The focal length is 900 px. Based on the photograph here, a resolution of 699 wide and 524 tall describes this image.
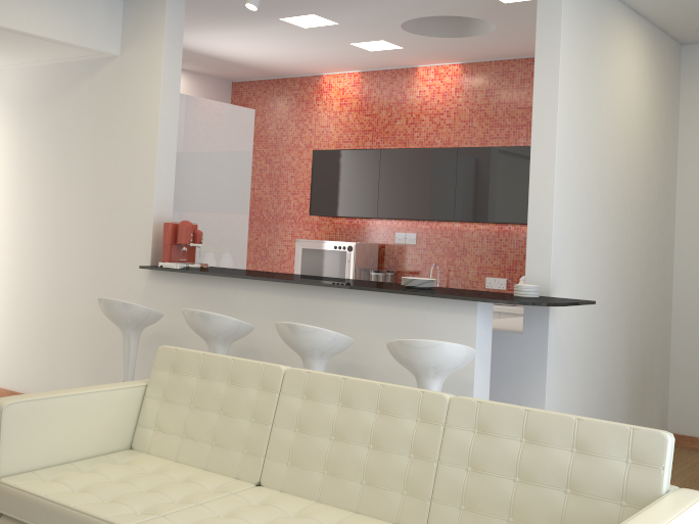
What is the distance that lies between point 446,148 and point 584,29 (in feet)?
8.70

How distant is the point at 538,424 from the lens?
325cm

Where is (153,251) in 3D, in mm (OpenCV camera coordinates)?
(-1398, -72, 6400)

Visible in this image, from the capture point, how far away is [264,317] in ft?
19.0

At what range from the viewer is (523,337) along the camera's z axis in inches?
216

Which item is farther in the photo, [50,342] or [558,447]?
[50,342]

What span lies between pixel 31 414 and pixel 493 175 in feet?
16.7

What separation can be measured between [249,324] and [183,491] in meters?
1.86

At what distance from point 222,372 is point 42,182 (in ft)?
12.3

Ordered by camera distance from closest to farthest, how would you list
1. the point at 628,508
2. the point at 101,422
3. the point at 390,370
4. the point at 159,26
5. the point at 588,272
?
the point at 628,508 < the point at 101,422 < the point at 390,370 < the point at 588,272 < the point at 159,26

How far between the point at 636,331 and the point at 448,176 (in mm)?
2253

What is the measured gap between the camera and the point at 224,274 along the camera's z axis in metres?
5.84

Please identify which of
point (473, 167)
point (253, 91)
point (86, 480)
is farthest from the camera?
point (253, 91)

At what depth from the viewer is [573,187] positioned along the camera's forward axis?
5608 millimetres

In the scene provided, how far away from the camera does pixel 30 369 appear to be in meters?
7.15

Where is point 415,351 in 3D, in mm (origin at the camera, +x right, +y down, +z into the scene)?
(319, 437, 4515)

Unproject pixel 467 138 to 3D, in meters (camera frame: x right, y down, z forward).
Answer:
(1.09, -1.15, 8.45)

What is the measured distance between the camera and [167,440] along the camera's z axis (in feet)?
13.5

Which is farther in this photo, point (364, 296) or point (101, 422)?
point (364, 296)

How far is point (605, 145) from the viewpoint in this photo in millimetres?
6030

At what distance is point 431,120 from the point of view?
8.66 meters

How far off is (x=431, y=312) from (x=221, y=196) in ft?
8.82

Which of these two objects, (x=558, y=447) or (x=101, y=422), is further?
(x=101, y=422)
